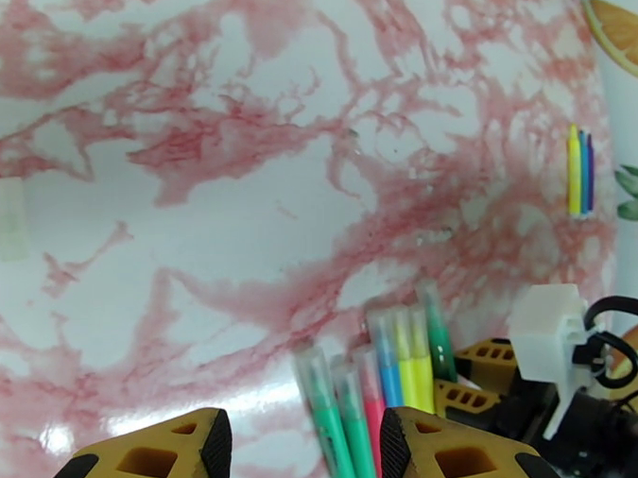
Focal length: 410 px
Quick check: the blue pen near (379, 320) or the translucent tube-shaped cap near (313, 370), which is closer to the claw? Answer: the translucent tube-shaped cap
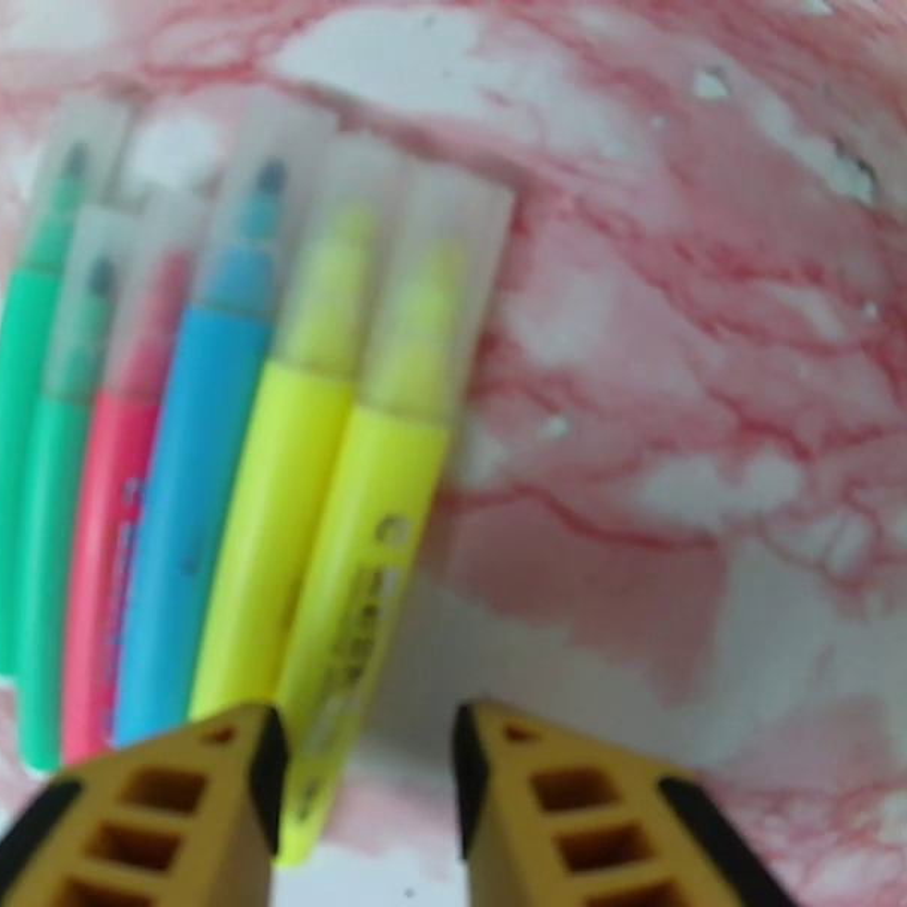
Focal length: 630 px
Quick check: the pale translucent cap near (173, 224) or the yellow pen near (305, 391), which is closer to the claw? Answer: the yellow pen
